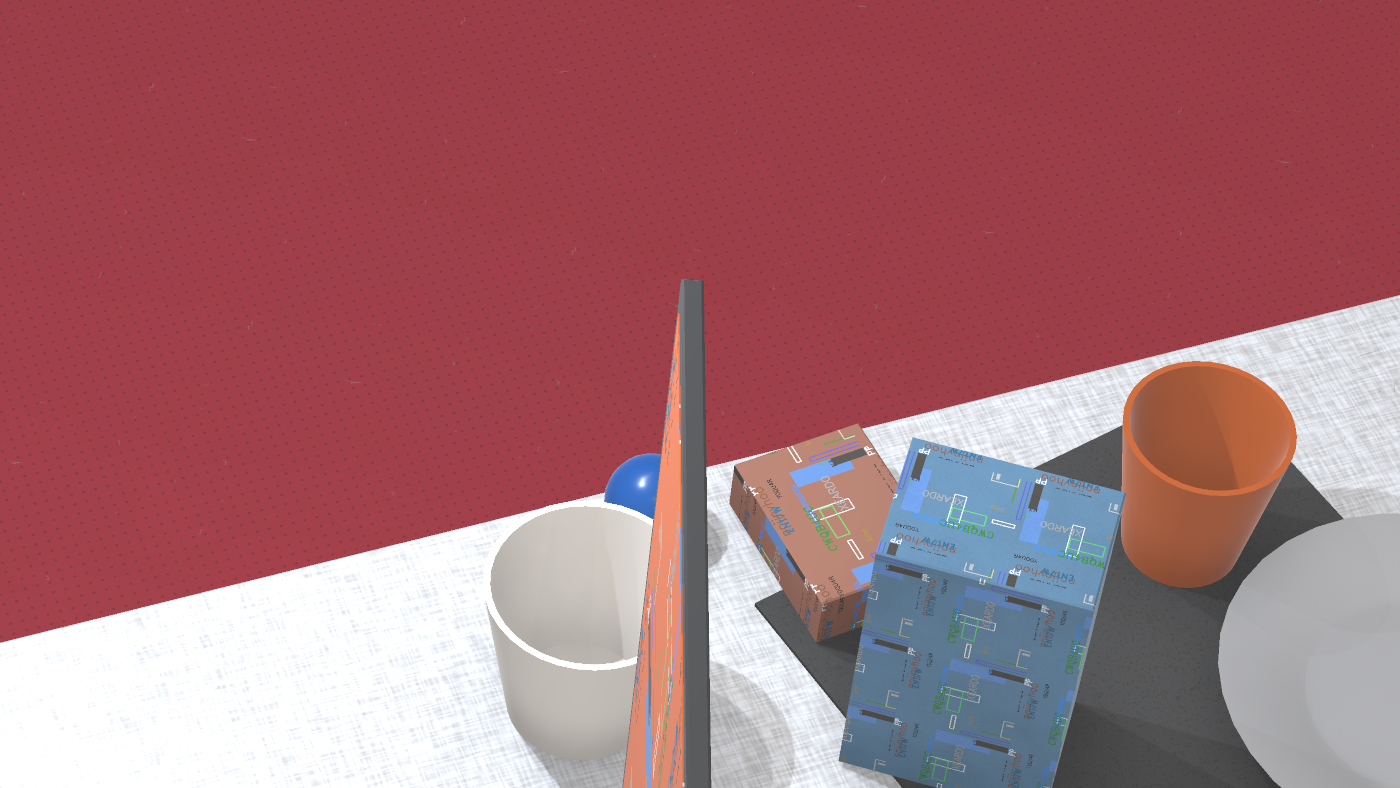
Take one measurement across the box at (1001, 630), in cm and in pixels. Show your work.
Real span ≈ 9.2 cm
Opposite edges: (868, 598), (1086, 652)
Span in pixels = sqrt((1086 - 868)^2 + (652 - 598)^2) = 225 px
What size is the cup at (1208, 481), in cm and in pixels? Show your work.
Real span ≈ 10.0 cm
Opposite edges: (1207, 584), (1210, 362)
Span in pixels = sqrt((1210 - 1207)^2 + (584 - 362)^2) = 222 px
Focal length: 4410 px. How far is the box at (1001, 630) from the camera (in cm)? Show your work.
Distance from the camera = focal length * real span / span in pixels = 4410 * 9.2 / 225 = 180.3 cm
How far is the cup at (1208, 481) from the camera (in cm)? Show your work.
Distance from the camera = focal length * real span / span in pixels = 4410 * 10.0 / 222 = 198.6 cm
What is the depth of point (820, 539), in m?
1.951
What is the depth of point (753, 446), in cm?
304.1
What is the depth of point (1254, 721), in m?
1.923
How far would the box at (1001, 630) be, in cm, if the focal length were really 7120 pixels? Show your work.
Distance from the camera = focal length * real span / span in pixels = 7120 * 9.2 / 225 = 291.1 cm
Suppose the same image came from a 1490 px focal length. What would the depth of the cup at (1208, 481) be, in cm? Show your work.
Distance from the camera = focal length * real span / span in pixels = 1490 * 10.0 / 222 = 67.1 cm
